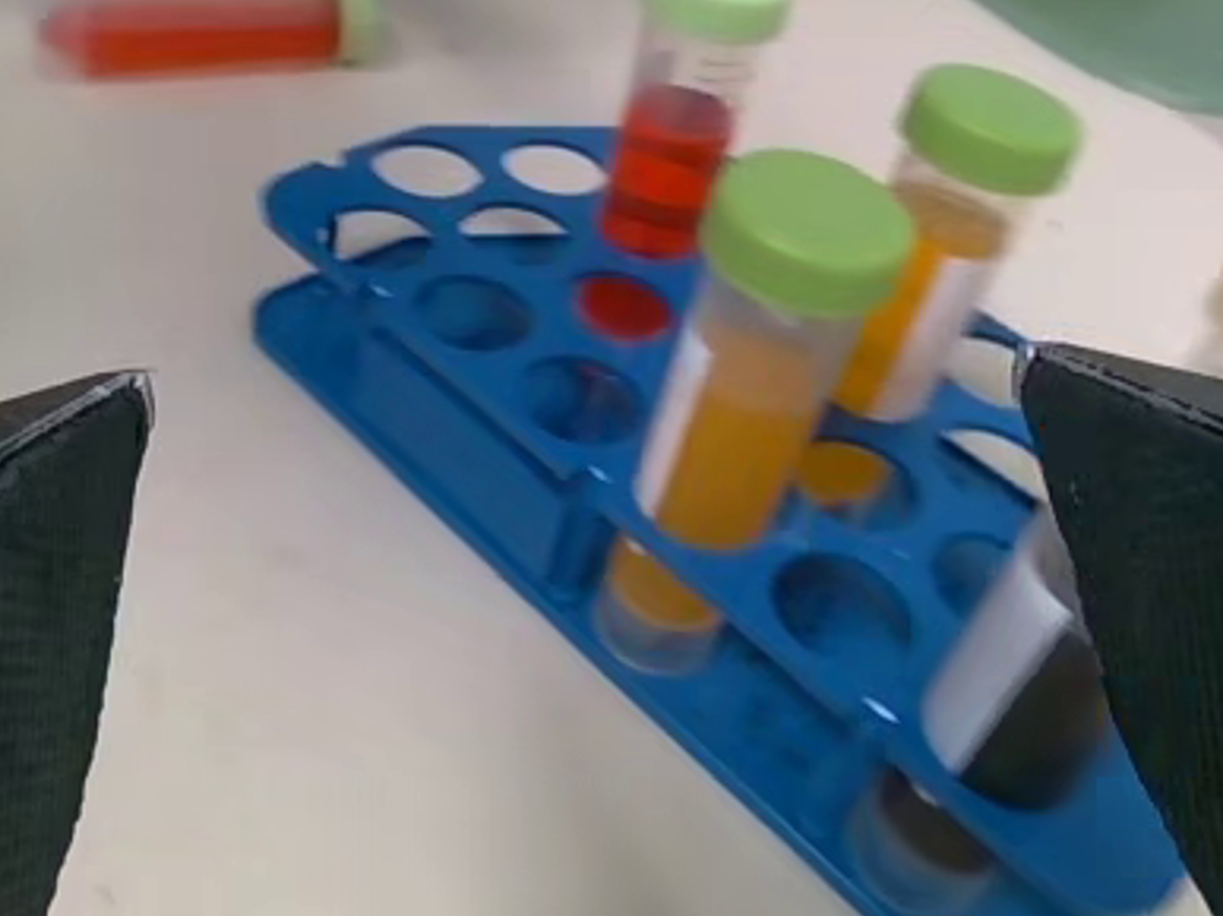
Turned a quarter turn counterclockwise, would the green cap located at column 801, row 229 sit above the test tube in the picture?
No.

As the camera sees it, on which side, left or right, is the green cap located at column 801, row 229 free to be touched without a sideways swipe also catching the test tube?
Left.

